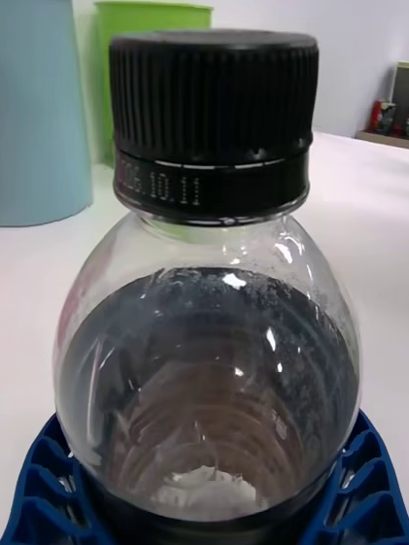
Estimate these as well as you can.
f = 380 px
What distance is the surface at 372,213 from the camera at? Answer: About 1.6 feet
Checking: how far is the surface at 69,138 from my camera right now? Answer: About 1.4 feet
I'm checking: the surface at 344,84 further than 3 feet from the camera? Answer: Yep
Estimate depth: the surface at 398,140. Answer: About 4.7 feet
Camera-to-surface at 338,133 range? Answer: About 4.3 feet
